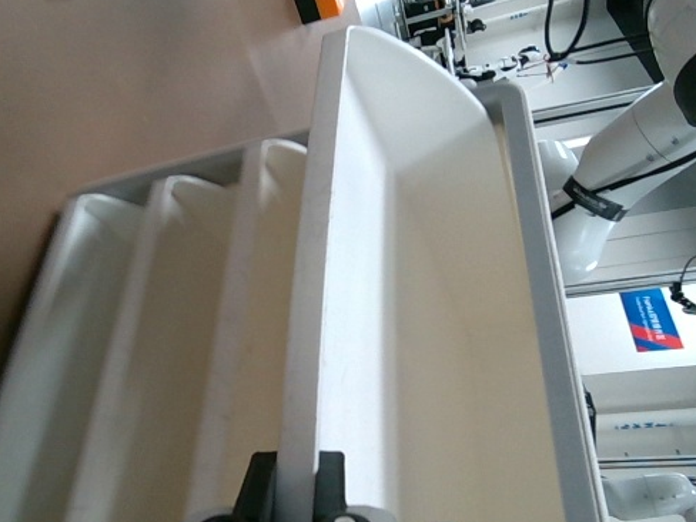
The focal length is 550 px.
For the spot at pixel <251, 74> versus the thin white wall at <305, 354>, the deeper object is the spot at pixel <251, 74>.
Seen from the camera, the spot at pixel <256, 247> lies at a depth of 25.9 centimetres.
Measured from the camera, the spot at pixel <180, 114> is 51.1 centimetres away.
Along the camera's viewing axis, the spot at pixel <343, 44> is 23.0 centimetres out.
The camera sees the spot at pixel <343, 345> at a depth of 22.2 centimetres.
